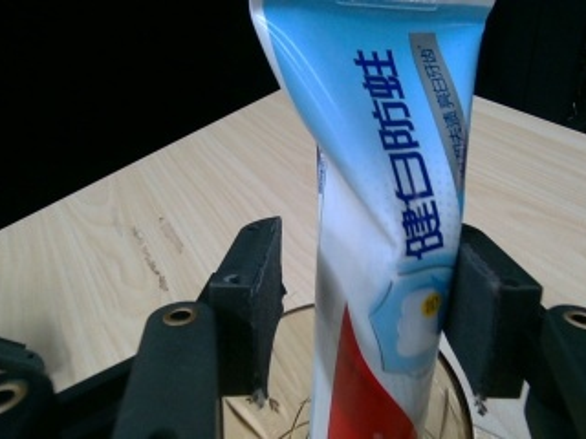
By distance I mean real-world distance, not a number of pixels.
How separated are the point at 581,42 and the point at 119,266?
123.0 cm

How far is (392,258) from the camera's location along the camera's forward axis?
0.253 ft

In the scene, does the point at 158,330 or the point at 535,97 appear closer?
the point at 158,330

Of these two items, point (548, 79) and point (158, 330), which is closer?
point (158, 330)

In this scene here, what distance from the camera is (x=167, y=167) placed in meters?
0.419

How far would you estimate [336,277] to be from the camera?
8.3 centimetres

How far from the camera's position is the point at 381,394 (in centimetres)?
8.4

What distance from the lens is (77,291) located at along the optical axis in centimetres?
31.9

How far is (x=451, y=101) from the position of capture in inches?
3.14

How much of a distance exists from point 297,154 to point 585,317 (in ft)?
1.079

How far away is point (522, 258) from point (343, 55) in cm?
22.1

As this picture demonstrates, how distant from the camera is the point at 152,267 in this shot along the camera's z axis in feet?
1.036

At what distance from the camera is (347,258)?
8.1 centimetres

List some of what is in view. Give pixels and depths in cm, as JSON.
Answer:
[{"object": "tube", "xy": [389, 183], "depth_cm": 7.6}]

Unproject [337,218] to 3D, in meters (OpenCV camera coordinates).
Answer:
(0.009, 0.000, 0.081)

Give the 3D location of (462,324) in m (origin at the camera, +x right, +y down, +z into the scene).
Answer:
(0.036, 0.022, 0.081)

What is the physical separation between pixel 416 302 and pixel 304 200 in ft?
0.829
